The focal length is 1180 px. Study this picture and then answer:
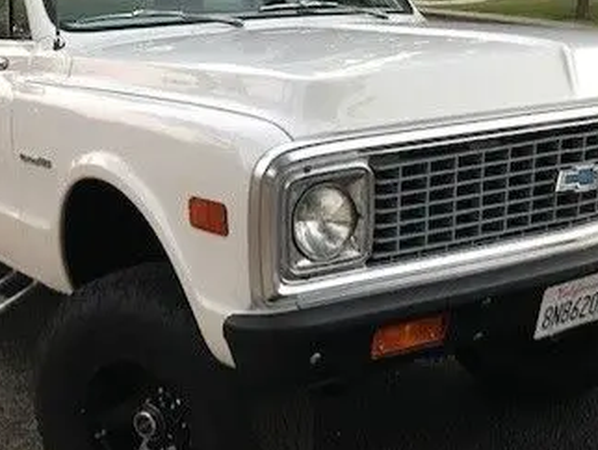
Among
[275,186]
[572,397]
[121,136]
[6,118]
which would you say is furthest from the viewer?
[572,397]

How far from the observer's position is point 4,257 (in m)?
4.13

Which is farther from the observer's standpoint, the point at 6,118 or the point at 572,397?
the point at 572,397

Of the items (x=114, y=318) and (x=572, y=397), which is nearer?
(x=114, y=318)

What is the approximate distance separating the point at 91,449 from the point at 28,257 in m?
0.74

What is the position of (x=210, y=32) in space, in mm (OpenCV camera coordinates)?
(-294, -639, 3941)

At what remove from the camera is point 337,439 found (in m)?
4.26

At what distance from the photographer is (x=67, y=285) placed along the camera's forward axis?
3.73 meters

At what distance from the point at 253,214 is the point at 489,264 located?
28.2 inches

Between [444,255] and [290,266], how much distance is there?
476mm

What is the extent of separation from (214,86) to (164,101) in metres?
0.17

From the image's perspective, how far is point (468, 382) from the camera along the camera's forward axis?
4.88 meters

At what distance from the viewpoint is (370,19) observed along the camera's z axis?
4.44 metres

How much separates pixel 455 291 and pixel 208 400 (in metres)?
0.69

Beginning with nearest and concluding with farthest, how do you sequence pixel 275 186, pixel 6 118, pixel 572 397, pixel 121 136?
pixel 275 186 < pixel 121 136 < pixel 6 118 < pixel 572 397

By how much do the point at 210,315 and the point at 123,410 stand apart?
0.72 metres

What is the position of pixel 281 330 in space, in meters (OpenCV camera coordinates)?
(-0.04, 0.24, 2.69)

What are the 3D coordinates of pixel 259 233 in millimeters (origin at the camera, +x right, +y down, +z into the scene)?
(-91, 19, 2696)

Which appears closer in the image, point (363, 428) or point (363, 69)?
point (363, 69)

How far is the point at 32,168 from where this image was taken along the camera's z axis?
146 inches

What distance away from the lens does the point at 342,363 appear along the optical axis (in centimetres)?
281

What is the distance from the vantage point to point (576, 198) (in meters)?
3.32

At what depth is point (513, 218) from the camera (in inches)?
125
